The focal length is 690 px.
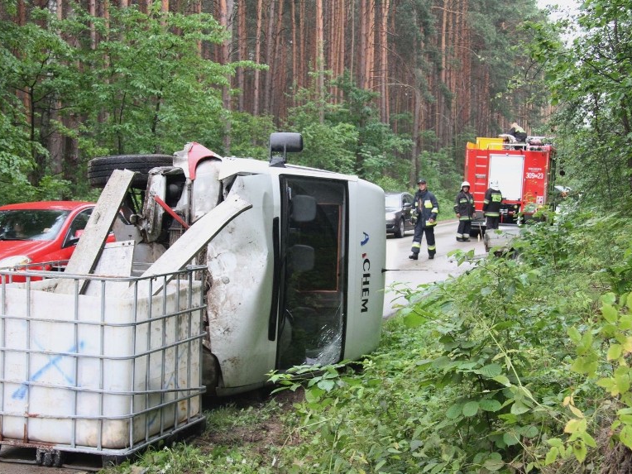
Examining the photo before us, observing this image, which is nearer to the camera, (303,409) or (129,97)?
(303,409)

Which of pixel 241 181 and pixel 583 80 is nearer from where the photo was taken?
pixel 241 181

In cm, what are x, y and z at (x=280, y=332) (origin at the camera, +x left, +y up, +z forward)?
(29, -77, 552)

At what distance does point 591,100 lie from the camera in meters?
11.5

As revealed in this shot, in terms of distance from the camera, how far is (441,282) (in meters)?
4.22

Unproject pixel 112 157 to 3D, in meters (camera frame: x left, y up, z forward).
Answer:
(1.89, 0.74, 6.43)

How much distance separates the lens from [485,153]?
72.7ft

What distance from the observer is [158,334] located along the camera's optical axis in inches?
165

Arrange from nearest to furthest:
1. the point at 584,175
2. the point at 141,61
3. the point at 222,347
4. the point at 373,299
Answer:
the point at 222,347 < the point at 373,299 < the point at 584,175 < the point at 141,61

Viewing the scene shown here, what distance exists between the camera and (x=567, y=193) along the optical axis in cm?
1305

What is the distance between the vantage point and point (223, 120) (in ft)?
70.7

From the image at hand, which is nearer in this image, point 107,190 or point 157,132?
point 107,190

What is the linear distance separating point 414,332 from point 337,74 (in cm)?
3181

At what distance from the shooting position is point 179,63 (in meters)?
15.8

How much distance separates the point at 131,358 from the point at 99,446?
544 mm

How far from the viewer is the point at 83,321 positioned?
12.9 ft

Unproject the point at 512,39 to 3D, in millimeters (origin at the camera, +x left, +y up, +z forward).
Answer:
(-13640, 13725, 47684)

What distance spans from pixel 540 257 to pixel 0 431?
5.58 m

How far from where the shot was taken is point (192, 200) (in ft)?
17.9

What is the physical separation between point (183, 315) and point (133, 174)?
54.2 inches

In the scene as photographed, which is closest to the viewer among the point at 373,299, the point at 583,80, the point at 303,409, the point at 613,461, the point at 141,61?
the point at 613,461

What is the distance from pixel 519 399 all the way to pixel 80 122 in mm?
17441

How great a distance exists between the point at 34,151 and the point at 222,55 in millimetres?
12855
